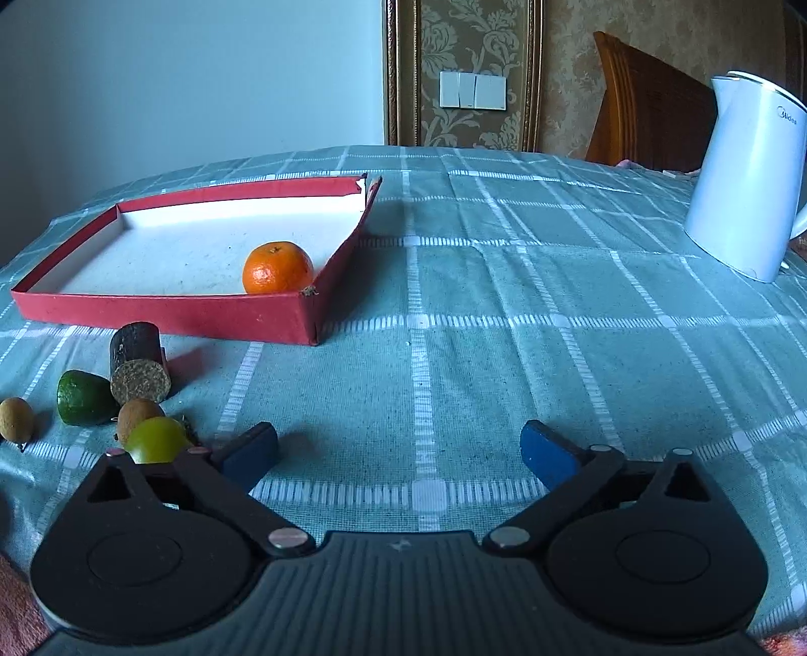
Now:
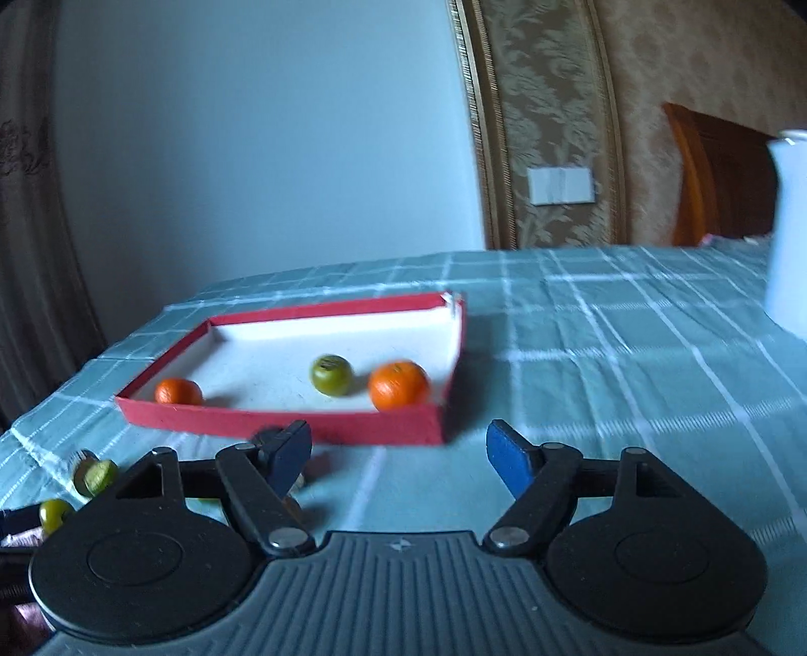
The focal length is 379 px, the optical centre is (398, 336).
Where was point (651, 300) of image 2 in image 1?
[563, 202]
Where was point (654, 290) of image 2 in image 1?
[567, 194]
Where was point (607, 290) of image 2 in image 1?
[516, 188]
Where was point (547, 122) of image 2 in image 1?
[467, 29]
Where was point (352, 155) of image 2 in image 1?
[253, 50]
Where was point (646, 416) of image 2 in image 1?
[563, 311]
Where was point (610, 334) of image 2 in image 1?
[518, 227]
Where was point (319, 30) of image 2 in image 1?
out of view
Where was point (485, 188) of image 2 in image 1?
[392, 86]
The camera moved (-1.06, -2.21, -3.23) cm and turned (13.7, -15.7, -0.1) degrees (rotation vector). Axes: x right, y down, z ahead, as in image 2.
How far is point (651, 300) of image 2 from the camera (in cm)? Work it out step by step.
Same point in image 1: (563, 202)
Lens distortion: too large to triangulate
Depth: about 38.2 cm
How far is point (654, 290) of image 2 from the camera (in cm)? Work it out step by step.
Same point in image 1: (567, 194)
Lens distortion: too large to triangulate
Depth: about 40.5 cm
